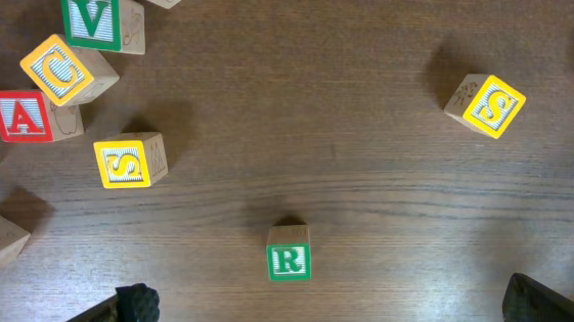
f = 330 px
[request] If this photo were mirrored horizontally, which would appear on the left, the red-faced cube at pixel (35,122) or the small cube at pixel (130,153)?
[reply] the small cube
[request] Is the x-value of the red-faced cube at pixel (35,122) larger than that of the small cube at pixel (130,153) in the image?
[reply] no
